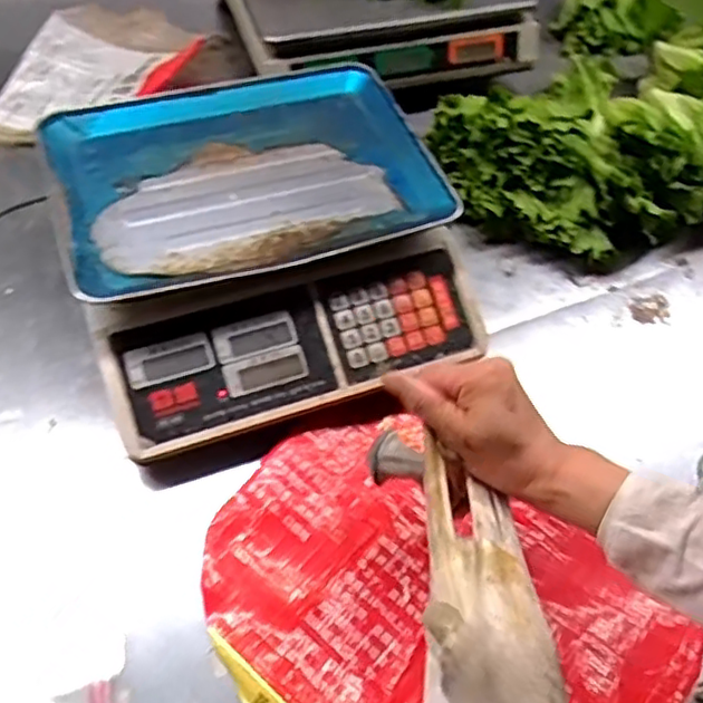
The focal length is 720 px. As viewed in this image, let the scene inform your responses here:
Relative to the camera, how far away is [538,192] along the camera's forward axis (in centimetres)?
74.2

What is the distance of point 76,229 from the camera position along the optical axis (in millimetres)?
592

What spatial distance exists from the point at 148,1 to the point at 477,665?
3.391 feet

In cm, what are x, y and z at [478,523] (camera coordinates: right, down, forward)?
(7.5, 10.2, 42.3)

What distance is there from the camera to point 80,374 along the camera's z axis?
639 mm

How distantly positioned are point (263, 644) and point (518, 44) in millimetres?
725

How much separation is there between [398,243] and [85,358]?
302 millimetres

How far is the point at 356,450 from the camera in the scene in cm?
60.0

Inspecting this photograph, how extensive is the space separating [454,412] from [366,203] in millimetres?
257

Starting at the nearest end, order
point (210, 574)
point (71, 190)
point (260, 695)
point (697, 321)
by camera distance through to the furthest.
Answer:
point (260, 695), point (210, 574), point (71, 190), point (697, 321)

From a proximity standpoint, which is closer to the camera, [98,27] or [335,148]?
[335,148]

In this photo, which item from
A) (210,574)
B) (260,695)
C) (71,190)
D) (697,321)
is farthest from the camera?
(697,321)

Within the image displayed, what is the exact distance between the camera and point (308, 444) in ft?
1.956

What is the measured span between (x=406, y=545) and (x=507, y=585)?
17.8cm

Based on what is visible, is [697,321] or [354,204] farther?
[697,321]

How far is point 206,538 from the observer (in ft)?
1.802

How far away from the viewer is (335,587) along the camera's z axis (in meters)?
0.535

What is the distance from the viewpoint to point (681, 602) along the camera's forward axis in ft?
1.287

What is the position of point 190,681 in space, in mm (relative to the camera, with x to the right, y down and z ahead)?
(-111, 226, 492)

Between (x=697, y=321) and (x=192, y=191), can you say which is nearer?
(x=192, y=191)

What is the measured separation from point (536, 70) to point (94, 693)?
31.51 inches

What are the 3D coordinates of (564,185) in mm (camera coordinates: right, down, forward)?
(220, -172, 743)

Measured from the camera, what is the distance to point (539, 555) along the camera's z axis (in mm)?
556
